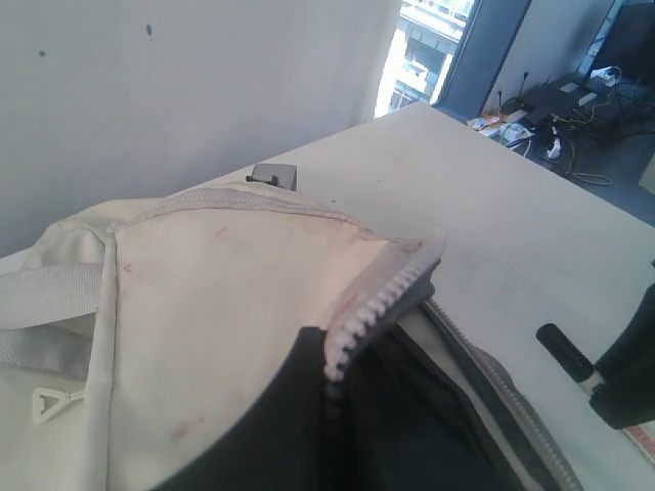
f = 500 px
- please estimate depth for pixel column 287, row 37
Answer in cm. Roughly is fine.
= 55
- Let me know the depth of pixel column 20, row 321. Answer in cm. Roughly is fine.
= 31
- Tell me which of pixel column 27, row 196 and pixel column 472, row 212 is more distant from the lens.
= pixel column 472, row 212
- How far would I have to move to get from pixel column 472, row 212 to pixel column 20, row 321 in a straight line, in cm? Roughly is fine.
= 45
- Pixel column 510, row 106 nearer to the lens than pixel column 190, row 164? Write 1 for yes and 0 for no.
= 0
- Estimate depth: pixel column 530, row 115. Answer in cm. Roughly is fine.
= 227
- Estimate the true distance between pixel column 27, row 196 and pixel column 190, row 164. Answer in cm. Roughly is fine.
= 17
